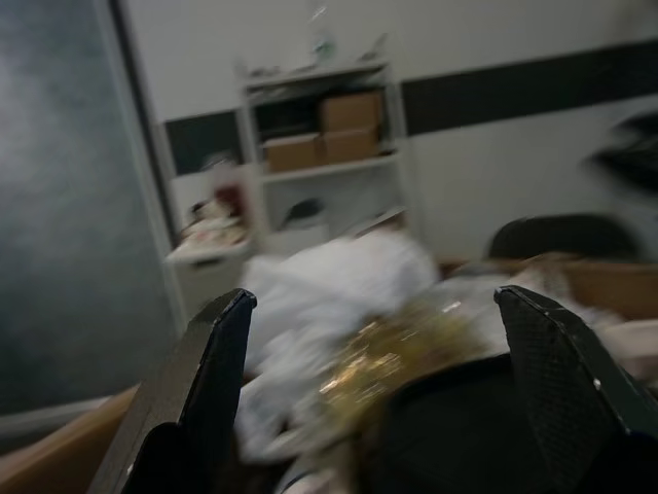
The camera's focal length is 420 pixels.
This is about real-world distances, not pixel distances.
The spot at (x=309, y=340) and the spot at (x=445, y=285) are 0.115 metres apart.
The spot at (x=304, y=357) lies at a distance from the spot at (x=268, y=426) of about 0.050 metres.
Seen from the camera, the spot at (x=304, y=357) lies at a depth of 0.288 metres.
